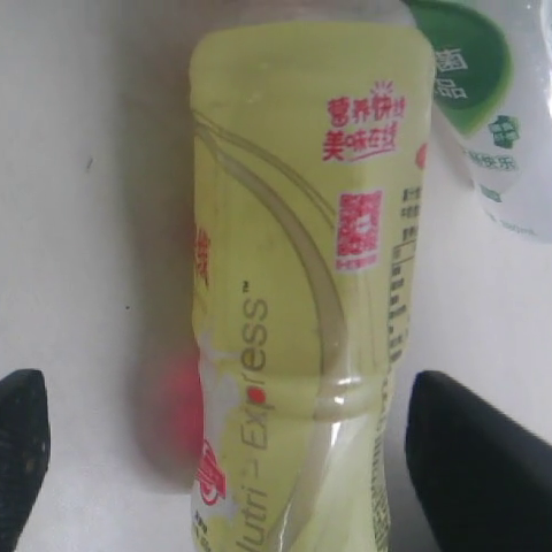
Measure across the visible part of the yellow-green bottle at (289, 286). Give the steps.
Real size ≈ 5.9 cm
Edge pixels: (193, 286), (411, 286)
Size in the image = 411 - 193 = 218 px
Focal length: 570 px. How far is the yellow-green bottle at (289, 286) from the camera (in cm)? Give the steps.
Depth = focal length · real size / size in the image = 570 · 5.9 / 218 = 15.4 cm
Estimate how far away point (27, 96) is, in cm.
14.9
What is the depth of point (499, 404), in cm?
33.1
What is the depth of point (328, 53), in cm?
12.8
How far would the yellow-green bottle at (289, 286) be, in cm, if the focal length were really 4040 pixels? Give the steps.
Depth = focal length · real size / size in the image = 4040 · 5.9 / 218 = 109.3 cm
